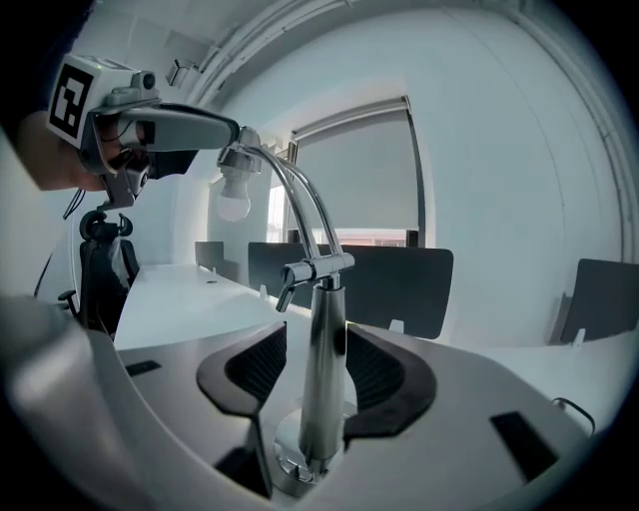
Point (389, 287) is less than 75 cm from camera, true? yes
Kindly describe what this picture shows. A fisheye view shows a silver lamp with a white bulb standing on a white table between two dark gripper fingers, while another hand-held device reaches toward the bulb from the left in a room with desk dividers and a window blind.
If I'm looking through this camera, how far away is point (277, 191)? About 98.4 cm.
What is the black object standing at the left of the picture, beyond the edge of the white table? It is a black office chair.
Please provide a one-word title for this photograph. Office
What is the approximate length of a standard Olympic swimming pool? Fifty metres.
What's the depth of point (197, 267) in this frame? It's roughly 126.5 cm from the lens.
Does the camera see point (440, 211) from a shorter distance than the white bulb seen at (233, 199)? no
